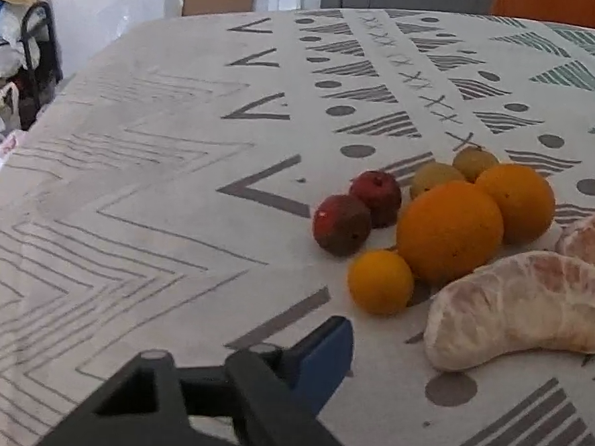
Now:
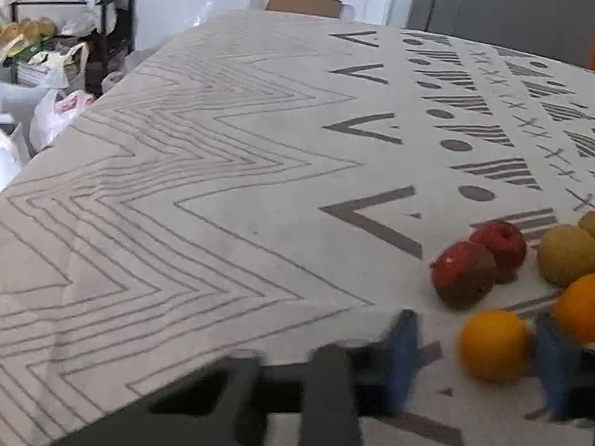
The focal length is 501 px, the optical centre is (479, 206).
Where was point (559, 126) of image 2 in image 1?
[444, 75]
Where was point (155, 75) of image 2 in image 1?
[72, 102]
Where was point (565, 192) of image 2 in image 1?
[445, 135]
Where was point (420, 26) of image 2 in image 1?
[335, 0]
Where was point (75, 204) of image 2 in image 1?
[17, 231]
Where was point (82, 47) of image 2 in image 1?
[12, 87]
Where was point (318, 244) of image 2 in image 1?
[219, 221]
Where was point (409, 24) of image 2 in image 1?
[321, 0]
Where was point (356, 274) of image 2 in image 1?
[252, 241]
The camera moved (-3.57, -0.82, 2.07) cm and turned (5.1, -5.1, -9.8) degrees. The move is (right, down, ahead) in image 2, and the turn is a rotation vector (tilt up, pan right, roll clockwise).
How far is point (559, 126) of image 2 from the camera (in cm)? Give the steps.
Same point in image 1: (444, 75)
Lens distortion: small
Without the rotation = (444, 75) rotated by (-5.1, 5.1, 9.8) degrees = (507, 121)
Shift in x = 507 - 559 = -52 px
Pixels from centre = 507 - 479 = 28 px
Depth = (focal length · move right - pixels from centre · move ahead) / shift = (501 · (-3.57) - 28 · 2.07) / (-52) = (-1788.57 - 57.96) / (-52) = -1846.53 / (-52) = 35.5 cm
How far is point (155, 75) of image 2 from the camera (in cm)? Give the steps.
Same point in image 1: (72, 102)
Lens distortion: too large to triangulate
Depth by eye ≈ 26.6 cm
